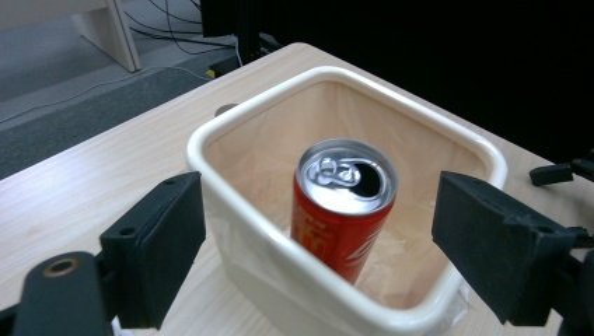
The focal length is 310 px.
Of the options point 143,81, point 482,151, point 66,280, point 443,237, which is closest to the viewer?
point 66,280

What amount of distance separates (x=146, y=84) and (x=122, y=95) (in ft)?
0.417

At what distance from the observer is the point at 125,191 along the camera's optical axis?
0.324 meters

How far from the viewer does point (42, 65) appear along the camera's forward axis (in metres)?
1.527

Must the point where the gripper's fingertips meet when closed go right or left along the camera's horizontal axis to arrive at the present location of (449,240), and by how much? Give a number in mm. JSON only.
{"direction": "right", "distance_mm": 37}

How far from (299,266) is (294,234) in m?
0.050

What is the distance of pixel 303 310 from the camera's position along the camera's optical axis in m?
0.169

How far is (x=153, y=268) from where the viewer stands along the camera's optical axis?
0.067 meters

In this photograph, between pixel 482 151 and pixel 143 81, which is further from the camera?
pixel 143 81

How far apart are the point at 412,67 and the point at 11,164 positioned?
1.500 meters

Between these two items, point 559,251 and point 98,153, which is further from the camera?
point 98,153

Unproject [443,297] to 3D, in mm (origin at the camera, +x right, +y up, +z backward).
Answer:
(63, -56, -130)

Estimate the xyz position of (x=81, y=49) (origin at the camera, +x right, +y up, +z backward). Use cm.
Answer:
(-118.1, 65.1, -165.3)

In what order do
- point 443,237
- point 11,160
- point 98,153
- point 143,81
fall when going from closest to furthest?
1. point 443,237
2. point 98,153
3. point 11,160
4. point 143,81

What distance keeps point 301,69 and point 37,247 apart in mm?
422

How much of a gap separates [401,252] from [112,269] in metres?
0.280

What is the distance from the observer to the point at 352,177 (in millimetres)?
164

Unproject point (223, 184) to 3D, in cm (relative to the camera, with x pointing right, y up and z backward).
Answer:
(-3.7, -0.8, -15.4)

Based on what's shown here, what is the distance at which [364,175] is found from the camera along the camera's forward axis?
16.5 centimetres

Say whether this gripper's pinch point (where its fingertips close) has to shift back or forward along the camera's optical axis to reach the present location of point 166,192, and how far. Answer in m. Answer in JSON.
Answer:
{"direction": "back", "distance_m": 0.031}

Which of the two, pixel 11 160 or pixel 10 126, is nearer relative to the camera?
pixel 11 160

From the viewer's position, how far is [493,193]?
0.083 m

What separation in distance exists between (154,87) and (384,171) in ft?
5.165

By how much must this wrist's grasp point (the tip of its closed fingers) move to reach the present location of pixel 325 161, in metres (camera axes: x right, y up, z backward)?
(0.006, 0.011, -0.055)

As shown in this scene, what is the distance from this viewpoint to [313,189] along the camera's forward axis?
156 mm

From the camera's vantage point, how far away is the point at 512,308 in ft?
0.227

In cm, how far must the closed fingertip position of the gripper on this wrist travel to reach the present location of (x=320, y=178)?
4.8
